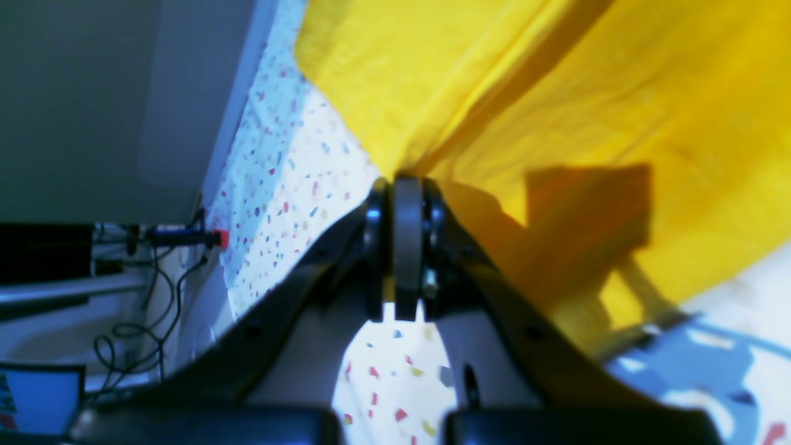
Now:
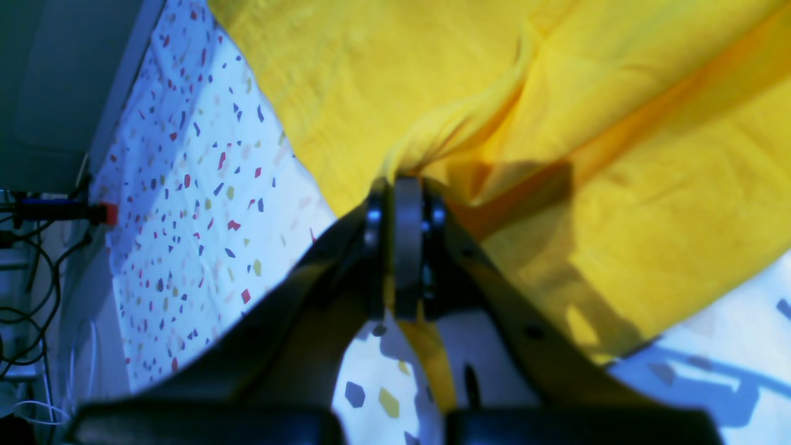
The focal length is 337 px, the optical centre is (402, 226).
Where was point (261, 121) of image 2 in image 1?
[346, 154]
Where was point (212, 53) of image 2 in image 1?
[301, 102]
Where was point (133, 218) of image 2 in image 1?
[242, 241]
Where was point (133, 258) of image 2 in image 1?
[243, 274]
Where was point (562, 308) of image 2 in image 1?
[615, 288]
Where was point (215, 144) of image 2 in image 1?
[308, 176]
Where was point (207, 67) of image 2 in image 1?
[297, 114]
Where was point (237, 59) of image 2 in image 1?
[323, 106]
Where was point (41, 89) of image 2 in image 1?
[167, 143]
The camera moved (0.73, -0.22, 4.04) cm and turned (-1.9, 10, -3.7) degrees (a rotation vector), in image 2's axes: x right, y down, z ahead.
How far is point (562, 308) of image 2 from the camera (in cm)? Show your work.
In image 1: (615, 288)
Lens distortion: small
Without the rotation = (615, 288) rotated by (1.9, -10, 3.7) degrees = (536, 282)
Parallax in x = 536 − 562 = -26 px
Pixels from centre = 536 − 402 = 134 px
Depth = (focal length × move right − pixels from centre × move ahead) / parallax = (337 × 0.73 − 134 × 4.04) / (-26) = (246.01 − 541.36) / (-26) = -295.35 / (-26) = 11.4 cm
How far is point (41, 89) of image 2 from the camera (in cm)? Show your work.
In image 1: (167, 143)
Lens distortion: too large to triangulate
Estimated depth ≈ 41.4 cm
